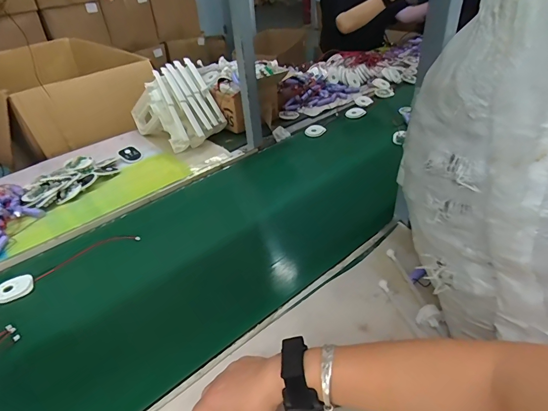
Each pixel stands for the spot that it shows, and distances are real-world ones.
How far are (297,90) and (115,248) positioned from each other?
2.213 ft

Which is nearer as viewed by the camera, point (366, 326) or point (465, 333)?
point (465, 333)

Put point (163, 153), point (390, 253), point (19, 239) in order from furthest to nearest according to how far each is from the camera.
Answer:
point (163, 153) > point (19, 239) > point (390, 253)

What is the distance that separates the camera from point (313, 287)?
1.816 feet

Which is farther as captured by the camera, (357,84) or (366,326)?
(357,84)

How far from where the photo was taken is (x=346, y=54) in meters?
1.213

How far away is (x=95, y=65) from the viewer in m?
1.627

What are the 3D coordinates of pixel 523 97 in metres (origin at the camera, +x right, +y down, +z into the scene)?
(0.182, -0.079, 0.263)

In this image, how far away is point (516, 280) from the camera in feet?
1.041

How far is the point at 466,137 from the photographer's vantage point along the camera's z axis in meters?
0.313

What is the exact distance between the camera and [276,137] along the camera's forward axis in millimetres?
958

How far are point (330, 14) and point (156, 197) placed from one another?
1368 millimetres

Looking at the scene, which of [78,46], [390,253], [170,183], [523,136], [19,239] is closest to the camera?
[523,136]

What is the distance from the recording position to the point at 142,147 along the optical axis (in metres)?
0.946

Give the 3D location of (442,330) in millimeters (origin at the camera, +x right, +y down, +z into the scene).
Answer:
(219, 163, 469)

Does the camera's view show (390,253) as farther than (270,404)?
Yes

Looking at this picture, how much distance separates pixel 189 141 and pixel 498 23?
0.759 meters

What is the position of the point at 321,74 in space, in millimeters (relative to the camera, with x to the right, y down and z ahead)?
(152, -422, 1164)

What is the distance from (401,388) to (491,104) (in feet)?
0.816

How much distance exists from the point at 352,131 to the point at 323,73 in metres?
0.260

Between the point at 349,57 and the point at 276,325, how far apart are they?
100.2 centimetres

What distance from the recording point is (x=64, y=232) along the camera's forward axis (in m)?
0.693

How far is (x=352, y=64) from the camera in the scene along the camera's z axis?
1.211 metres
